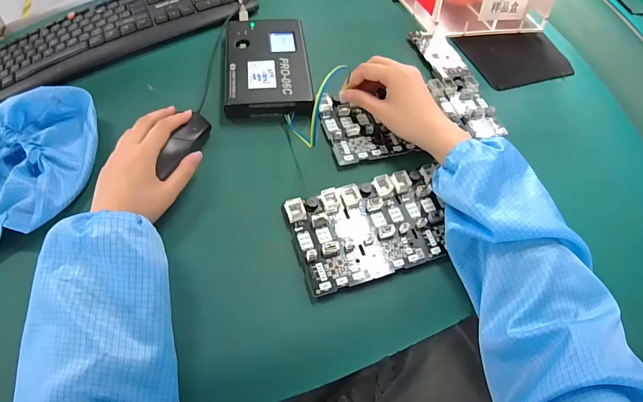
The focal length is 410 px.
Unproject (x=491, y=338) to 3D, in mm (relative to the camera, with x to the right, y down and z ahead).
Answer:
(156, 118, 331)

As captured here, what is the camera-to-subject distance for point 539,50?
2.024ft

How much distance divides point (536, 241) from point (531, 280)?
0.117 feet

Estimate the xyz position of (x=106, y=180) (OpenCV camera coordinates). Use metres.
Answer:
(-0.202, -0.021, 0.351)

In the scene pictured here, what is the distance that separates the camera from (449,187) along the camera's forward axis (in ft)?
1.216

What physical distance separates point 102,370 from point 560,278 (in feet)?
1.272

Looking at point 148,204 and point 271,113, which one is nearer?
point 148,204

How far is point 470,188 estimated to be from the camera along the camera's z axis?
13.92 inches

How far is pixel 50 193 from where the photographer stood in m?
0.353

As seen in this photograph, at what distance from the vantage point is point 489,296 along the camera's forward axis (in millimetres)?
345

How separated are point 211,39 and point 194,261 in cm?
30.4

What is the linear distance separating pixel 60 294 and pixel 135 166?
0.441 ft

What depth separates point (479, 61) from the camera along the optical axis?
58.1 centimetres

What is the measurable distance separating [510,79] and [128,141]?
0.538m

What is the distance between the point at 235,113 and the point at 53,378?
325 millimetres

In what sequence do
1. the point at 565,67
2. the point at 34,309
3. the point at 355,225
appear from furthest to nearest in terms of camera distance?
1. the point at 565,67
2. the point at 355,225
3. the point at 34,309

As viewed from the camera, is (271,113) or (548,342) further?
(271,113)

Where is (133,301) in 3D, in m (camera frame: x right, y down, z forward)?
(-0.150, 0.080, 0.298)

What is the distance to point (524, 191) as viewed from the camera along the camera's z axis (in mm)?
366

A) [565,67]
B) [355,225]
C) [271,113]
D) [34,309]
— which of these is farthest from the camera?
[565,67]

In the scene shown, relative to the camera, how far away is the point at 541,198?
1.189 feet

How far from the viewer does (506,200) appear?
35.4cm
